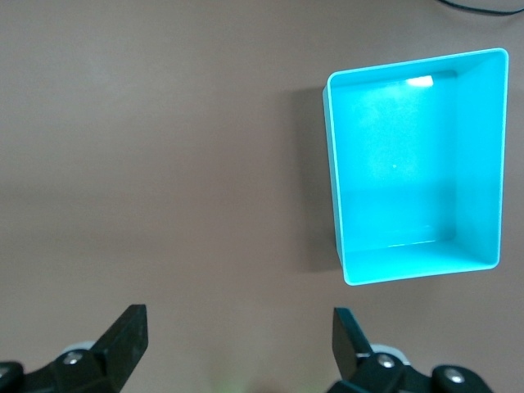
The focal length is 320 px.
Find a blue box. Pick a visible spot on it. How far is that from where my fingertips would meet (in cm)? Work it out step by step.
Where the fingertips would meet: pixel (242, 313), depth: about 16.4 cm
Blue box: pixel (415, 127), depth: about 53.8 cm
Ahead = object depth - fingertip depth = 53.8 - 16.4 = 37.4 cm
Right of the fingertips: about 27.0 cm
Down from the fingertips: about -18.0 cm
Straight-line distance = sqrt(ahead^2 + right^2 + down^2) = sqrt(37.4^2 + 27.0^2 + (-18.0)^2) = 49.5 cm
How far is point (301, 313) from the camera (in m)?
0.623
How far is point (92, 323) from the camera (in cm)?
63.2
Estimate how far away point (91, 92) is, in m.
0.527
